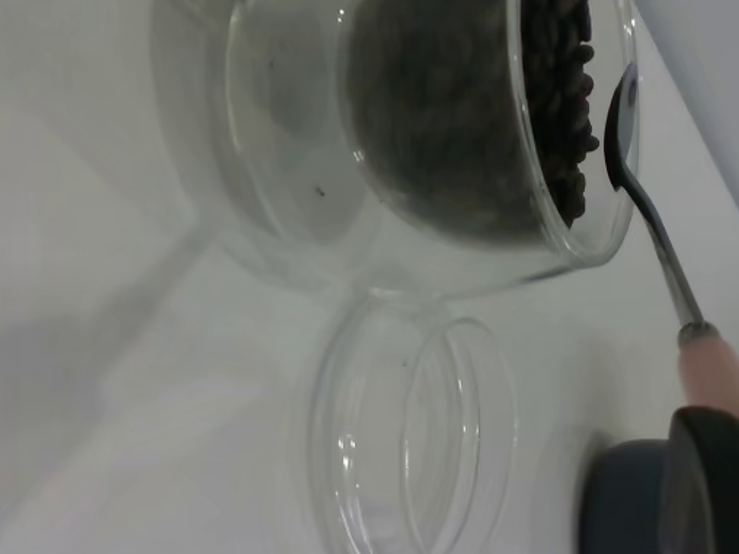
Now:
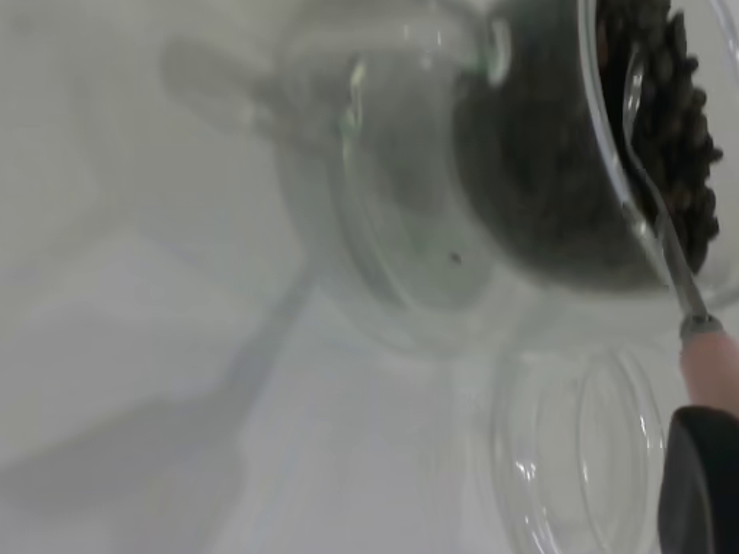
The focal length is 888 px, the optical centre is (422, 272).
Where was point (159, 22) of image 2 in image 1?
out of view
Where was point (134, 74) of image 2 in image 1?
out of view
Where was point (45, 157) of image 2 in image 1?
out of view
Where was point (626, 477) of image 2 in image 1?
[439, 467]
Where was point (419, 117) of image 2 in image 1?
[313, 32]
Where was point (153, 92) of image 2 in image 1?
out of view
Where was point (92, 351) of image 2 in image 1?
out of view
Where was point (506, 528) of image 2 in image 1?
[319, 493]
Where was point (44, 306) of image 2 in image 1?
out of view
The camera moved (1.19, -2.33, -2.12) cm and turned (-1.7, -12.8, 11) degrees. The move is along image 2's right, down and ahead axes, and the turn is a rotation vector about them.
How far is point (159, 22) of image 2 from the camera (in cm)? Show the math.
Same point in image 1: out of view, so can't triangulate
Depth ≈ 19.2 cm
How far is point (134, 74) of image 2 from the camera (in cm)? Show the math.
Same point in image 1: out of view, so can't triangulate
Depth ≈ 18.5 cm
